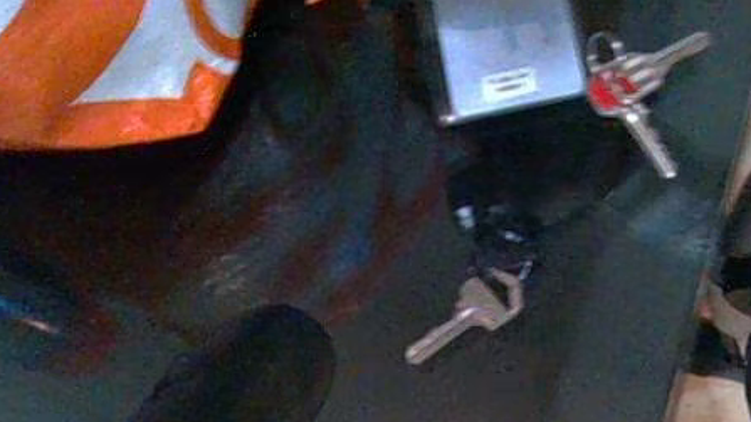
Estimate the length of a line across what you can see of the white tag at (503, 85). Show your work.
Actual span ≈ 2.2 cm
Edges: (483, 90), (537, 78)
Apparent span = √((537 − 483)² + (90 − 78)²) = 55 px
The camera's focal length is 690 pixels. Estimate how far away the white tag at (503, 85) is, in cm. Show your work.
Depth = focal length × actual span ÷ apparent span = 690 × 2.2 ÷ 55 = 27.6 cm
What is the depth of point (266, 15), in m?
0.30
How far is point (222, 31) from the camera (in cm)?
27.5
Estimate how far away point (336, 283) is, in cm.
26.9
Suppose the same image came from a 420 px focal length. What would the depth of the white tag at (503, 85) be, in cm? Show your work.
Depth = focal length × actual span ÷ apparent span = 420 × 2.2 ÷ 55 = 16.8 cm
